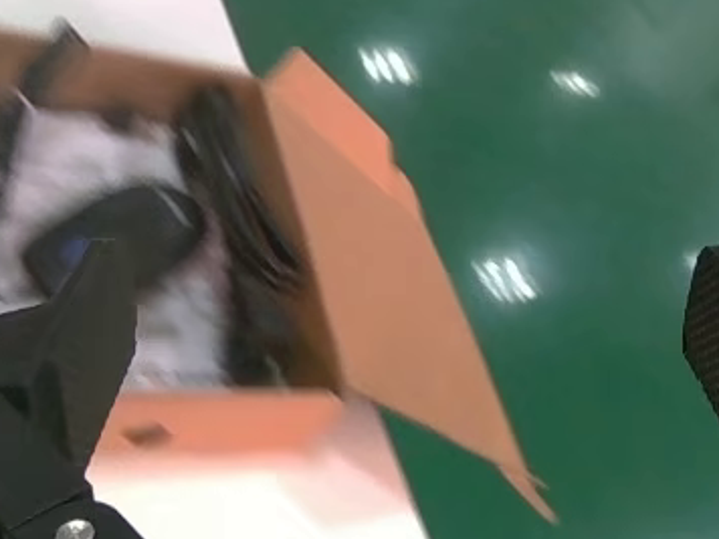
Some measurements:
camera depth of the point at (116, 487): 412 mm
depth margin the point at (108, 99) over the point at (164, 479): 91 mm
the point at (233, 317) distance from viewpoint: 469 mm
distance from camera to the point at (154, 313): 456 mm
